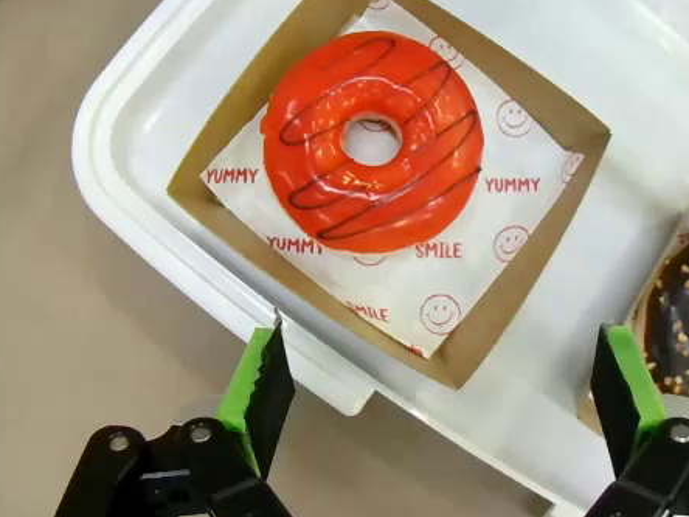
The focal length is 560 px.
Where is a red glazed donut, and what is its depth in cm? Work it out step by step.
Location: (360, 208)
Edge pixels: (268, 177), (476, 107)
Apparent span = √((476 − 268)² + (177 − 107)²) = 219 px
Real span ≈ 8.8 cm
Distance = focal length × real span ÷ apparent span = 560 × 8.8 ÷ 219 = 22.5 cm
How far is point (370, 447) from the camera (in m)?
0.234
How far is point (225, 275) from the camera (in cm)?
21.3
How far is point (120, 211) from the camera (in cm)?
20.9
